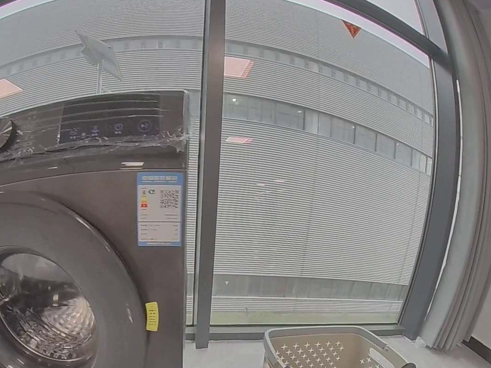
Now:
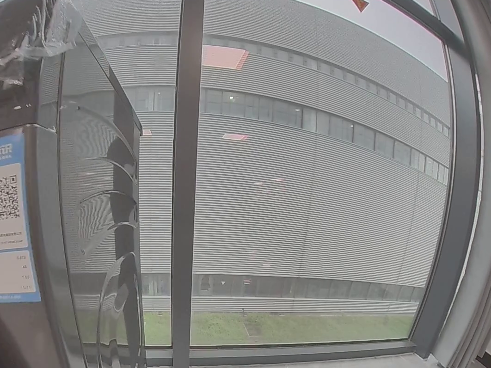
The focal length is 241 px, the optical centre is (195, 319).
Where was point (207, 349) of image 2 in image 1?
[224, 327]
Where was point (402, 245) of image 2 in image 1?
[388, 240]
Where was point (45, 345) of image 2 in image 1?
[176, 268]
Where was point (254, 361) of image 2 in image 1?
[262, 337]
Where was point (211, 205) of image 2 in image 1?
[227, 207]
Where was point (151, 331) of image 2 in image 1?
hidden
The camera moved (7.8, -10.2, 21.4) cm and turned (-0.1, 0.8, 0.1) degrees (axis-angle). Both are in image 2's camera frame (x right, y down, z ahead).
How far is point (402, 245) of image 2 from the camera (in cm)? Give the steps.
Same point in image 1: (388, 240)
Lens distortion: too large to triangulate
Depth by eye ≈ 98.2 cm
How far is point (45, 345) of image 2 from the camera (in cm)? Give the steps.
Same point in image 1: (176, 268)
Lens distortion: too large to triangulate
Depth by eye ≈ 16.3 cm
